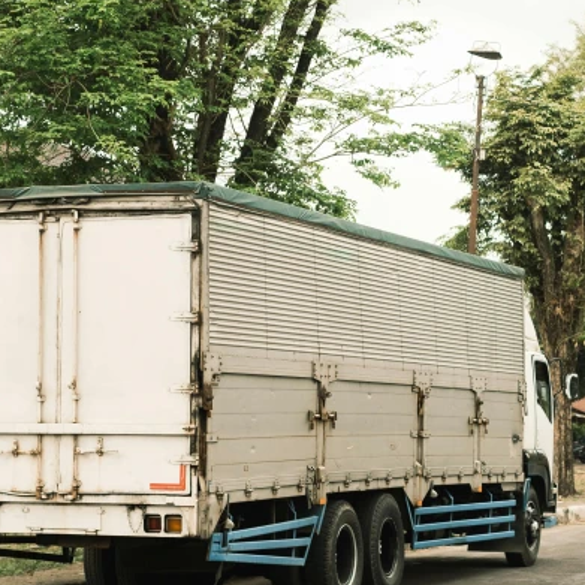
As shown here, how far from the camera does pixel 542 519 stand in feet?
62.7

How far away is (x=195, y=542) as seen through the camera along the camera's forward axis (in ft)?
38.3

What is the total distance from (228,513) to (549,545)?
37.3 feet

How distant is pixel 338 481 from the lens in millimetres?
13171

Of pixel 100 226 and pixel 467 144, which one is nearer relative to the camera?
pixel 100 226

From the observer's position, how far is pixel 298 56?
22398 millimetres

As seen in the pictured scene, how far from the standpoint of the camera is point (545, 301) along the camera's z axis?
106ft

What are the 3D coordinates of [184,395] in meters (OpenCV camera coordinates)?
(-0.77, 0.74, 11.06)

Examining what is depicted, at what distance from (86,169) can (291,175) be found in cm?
321

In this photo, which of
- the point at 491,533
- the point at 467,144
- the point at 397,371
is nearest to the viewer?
the point at 397,371

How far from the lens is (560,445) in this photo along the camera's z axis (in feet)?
107

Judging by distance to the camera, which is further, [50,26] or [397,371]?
[50,26]

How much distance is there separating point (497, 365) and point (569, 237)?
14.9m

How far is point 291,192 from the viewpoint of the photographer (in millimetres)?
22151

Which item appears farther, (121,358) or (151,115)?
(151,115)

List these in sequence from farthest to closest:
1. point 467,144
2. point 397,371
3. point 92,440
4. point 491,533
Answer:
1. point 467,144
2. point 491,533
3. point 397,371
4. point 92,440

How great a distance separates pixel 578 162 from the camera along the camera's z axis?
31.6 metres

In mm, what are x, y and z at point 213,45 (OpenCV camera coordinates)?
(-1086, -3387, 21207)

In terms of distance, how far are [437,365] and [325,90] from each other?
7.36 metres

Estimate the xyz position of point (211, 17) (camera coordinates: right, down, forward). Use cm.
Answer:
(-109, -374, 2097)

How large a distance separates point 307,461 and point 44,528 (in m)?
2.38

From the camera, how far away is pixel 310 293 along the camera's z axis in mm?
12927

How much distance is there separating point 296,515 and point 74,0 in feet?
29.9
